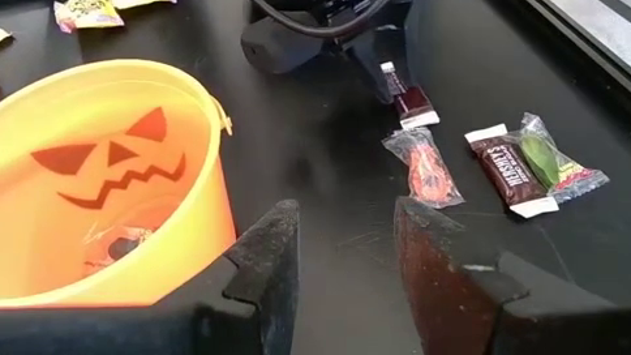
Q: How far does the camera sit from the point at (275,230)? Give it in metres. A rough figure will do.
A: 0.08 metres
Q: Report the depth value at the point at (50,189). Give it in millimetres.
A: 266 millimetres
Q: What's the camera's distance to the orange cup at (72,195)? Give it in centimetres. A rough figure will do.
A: 28 centimetres
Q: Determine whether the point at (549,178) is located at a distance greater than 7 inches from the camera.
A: yes
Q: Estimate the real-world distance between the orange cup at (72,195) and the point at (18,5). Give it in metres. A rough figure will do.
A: 0.40 metres
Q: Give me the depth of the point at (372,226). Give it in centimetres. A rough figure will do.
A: 29 centimetres
